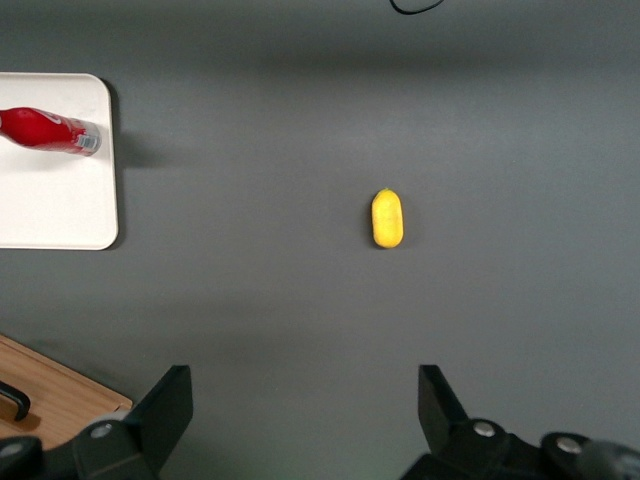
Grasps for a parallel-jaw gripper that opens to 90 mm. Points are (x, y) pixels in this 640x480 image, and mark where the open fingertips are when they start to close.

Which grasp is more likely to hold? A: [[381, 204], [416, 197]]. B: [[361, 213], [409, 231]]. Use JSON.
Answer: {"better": "B", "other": "finger_hits_object"}

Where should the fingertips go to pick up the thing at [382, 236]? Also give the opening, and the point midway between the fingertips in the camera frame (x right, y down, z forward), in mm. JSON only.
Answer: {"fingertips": [[364, 219], [405, 215]], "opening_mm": 62, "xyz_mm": [91, -34, 581]}

